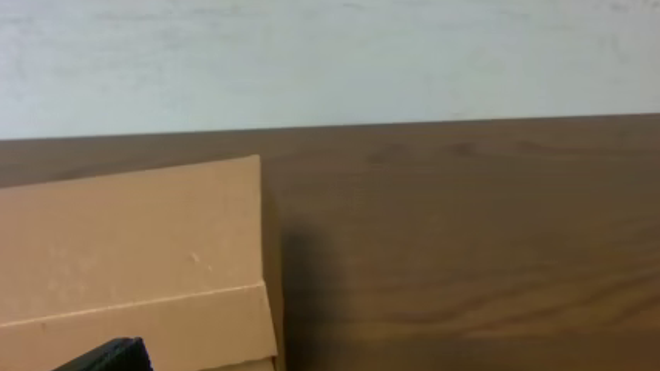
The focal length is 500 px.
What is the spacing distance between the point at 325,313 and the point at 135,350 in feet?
0.870

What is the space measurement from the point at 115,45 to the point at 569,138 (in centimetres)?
53.0

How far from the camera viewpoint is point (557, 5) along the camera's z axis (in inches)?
20.77

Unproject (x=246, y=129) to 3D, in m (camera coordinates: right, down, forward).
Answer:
(-0.101, -0.070, 0.639)

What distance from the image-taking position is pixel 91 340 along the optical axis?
218 mm

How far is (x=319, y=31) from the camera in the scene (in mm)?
570

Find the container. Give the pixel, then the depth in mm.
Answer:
(82, 300), 220 mm

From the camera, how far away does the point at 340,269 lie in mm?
386

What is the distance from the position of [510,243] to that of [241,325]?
0.813 ft

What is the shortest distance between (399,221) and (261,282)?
232mm

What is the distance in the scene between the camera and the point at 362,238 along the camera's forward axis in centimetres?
41.7

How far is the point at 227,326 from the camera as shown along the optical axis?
22.5 cm

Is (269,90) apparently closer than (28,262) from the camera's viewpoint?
No

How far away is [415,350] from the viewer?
31.0 cm

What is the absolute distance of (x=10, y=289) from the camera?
231mm

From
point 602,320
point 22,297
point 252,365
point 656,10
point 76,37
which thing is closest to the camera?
point 22,297

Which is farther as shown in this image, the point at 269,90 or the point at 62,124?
the point at 62,124

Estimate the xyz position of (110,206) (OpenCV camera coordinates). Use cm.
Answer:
(-11.8, 1.1, 28.7)
